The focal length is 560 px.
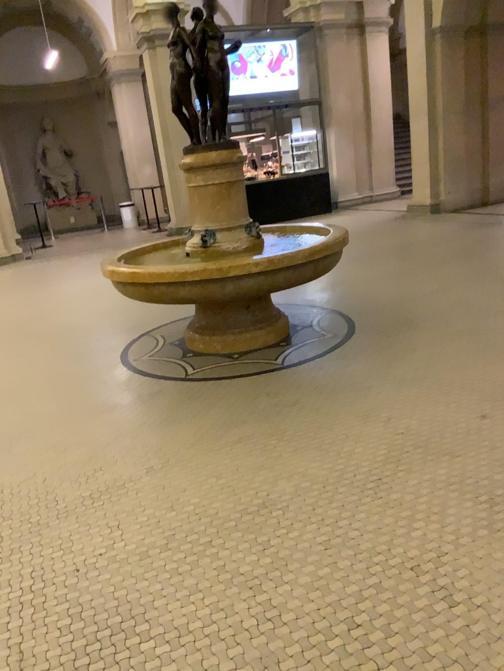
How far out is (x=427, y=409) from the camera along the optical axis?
299 centimetres

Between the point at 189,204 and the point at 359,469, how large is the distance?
8.67 feet

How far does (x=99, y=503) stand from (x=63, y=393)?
157cm

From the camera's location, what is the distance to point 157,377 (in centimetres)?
397

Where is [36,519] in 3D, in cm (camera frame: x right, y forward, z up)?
(-95, 247, -85)

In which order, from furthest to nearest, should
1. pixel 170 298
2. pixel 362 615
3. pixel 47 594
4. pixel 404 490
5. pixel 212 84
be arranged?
pixel 212 84, pixel 170 298, pixel 404 490, pixel 47 594, pixel 362 615

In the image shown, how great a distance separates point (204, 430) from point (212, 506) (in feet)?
2.44

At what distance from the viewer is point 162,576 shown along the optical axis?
2.01 meters

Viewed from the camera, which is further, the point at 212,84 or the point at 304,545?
the point at 212,84

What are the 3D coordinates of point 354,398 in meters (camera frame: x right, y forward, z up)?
(0.60, 3.25, -0.41)

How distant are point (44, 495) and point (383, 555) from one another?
1.60m

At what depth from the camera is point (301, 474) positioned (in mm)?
2551

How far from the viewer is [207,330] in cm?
441

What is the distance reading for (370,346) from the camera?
406 cm

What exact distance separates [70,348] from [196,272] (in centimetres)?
177

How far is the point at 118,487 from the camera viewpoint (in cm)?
264

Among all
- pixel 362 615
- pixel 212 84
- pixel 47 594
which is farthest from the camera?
pixel 212 84

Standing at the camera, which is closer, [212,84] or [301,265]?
[301,265]

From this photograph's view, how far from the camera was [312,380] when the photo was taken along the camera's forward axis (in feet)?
11.8

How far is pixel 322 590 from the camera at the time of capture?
185 centimetres

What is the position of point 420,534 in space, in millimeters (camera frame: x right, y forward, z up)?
(623, 2055, -761)

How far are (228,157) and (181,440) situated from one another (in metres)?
2.24

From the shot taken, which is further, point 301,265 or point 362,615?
point 301,265
